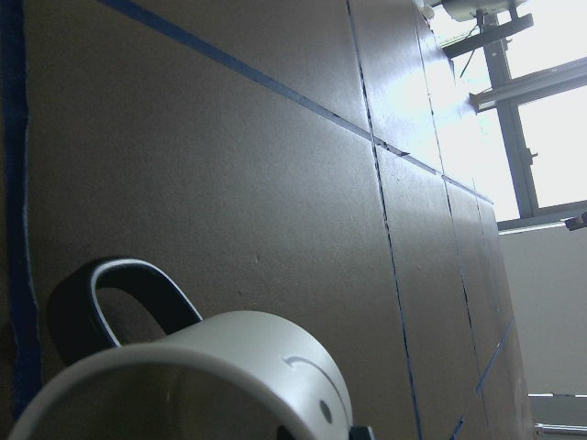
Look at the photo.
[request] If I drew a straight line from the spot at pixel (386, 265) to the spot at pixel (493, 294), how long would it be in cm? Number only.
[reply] 80.8
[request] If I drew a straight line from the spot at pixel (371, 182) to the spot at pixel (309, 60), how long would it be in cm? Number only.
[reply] 15.2
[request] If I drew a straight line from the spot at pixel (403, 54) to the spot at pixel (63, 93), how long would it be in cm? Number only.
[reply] 65.9
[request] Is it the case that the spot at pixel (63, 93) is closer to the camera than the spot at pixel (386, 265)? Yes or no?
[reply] yes
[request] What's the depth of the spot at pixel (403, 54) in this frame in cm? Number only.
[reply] 72.7
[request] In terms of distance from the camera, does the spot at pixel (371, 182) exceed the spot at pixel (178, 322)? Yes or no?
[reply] yes
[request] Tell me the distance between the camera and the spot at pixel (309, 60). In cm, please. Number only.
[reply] 39.5
